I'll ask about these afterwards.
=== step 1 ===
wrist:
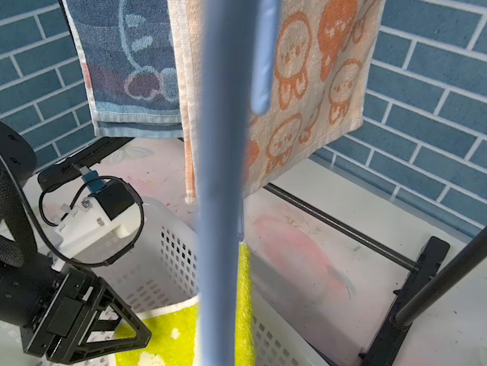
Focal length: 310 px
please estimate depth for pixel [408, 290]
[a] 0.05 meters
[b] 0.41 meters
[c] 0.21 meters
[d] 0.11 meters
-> b
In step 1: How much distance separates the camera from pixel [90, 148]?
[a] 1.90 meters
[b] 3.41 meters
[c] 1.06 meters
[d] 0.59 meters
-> d
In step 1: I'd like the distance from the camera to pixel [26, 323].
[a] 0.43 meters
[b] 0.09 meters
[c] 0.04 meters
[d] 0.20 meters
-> d
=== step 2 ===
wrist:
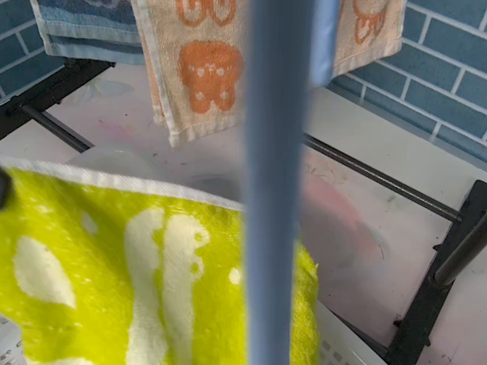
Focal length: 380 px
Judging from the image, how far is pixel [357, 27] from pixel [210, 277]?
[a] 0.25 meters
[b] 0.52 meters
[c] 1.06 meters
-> a
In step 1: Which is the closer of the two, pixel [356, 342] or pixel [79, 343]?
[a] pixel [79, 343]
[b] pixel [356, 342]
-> a
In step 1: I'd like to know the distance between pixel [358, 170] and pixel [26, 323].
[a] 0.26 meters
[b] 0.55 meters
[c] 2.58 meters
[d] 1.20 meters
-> b
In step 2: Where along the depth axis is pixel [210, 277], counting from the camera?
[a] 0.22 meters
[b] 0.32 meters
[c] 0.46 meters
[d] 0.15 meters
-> a
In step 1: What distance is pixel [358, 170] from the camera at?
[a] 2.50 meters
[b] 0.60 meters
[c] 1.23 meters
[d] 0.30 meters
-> b
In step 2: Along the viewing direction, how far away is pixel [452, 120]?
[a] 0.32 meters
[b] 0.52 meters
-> b
